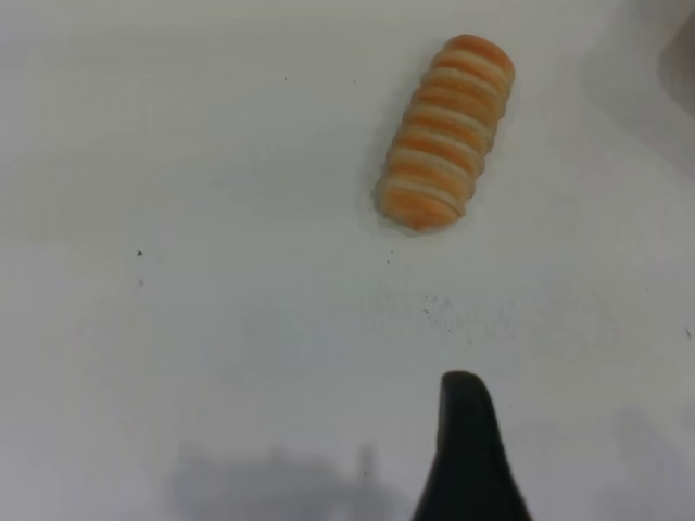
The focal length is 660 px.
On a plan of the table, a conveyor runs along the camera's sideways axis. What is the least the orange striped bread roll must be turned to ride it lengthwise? 67°.
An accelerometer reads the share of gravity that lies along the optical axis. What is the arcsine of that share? 72°.
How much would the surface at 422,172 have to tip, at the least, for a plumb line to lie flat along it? 77°.
